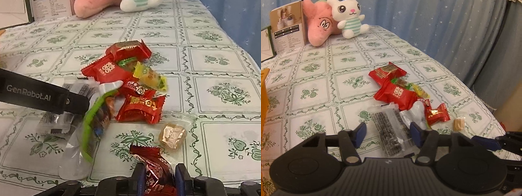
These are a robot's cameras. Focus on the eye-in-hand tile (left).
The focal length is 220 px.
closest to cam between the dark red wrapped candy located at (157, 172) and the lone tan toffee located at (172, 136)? dark red wrapped candy
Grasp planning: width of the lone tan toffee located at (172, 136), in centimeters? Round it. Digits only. 2
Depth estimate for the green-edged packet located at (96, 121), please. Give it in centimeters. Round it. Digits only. 20
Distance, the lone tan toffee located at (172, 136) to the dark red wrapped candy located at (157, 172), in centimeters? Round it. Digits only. 7
